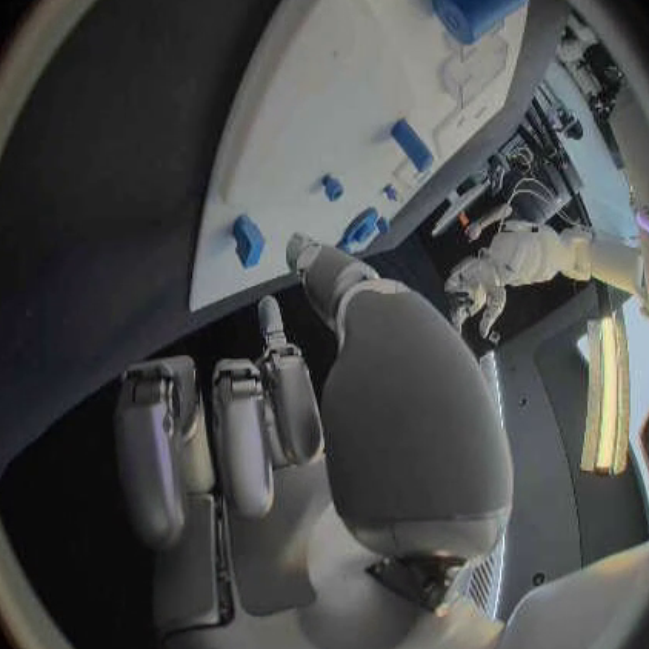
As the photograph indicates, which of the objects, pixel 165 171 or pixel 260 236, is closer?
pixel 165 171

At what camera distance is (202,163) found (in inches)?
3.53

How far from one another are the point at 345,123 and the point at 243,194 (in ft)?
0.233

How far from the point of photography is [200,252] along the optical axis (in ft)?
0.442

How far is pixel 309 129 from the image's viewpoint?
97 mm

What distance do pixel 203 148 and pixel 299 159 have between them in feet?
0.182

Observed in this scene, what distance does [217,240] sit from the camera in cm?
13.9

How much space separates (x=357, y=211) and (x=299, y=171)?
16.8 cm

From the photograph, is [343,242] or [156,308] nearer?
[156,308]

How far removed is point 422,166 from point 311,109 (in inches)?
3.78

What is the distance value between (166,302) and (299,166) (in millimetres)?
139

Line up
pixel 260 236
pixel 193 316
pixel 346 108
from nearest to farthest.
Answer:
pixel 346 108 → pixel 260 236 → pixel 193 316

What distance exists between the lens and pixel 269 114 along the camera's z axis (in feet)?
0.249

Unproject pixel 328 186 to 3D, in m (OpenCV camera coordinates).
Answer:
(0.003, -0.081, 0.140)

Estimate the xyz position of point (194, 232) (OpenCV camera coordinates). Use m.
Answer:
(-0.089, -0.052, 0.123)

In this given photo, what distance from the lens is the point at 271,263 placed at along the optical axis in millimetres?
231

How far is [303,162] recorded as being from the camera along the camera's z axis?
4.59 inches

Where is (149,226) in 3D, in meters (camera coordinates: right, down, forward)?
(-0.101, -0.047, 0.092)

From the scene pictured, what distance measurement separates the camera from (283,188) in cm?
12.6

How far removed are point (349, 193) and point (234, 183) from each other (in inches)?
5.96

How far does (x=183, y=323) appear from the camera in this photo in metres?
0.194

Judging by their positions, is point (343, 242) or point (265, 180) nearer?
point (265, 180)

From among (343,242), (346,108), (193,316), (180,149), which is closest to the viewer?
(180,149)
